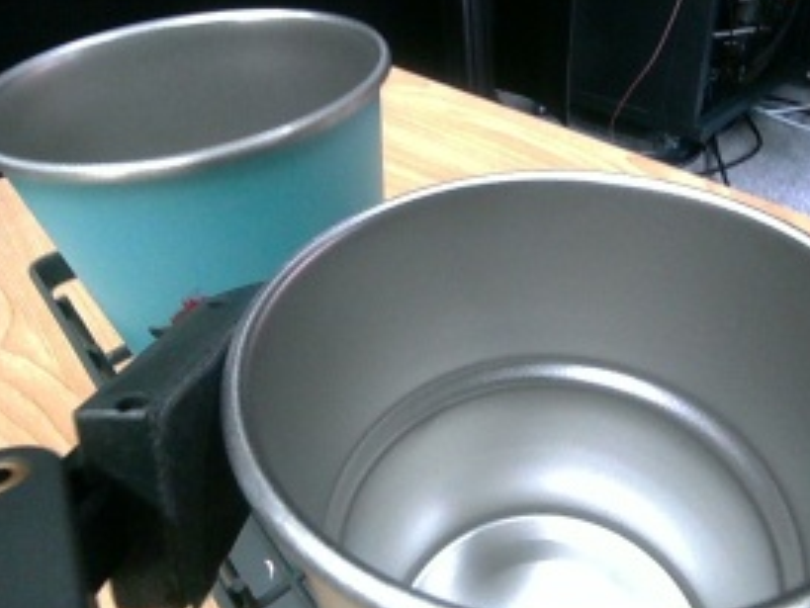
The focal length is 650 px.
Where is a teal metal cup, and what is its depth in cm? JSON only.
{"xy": [179, 134], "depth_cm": 17.2}
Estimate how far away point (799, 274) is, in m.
0.09
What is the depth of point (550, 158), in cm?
43.0
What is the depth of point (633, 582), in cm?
11.2
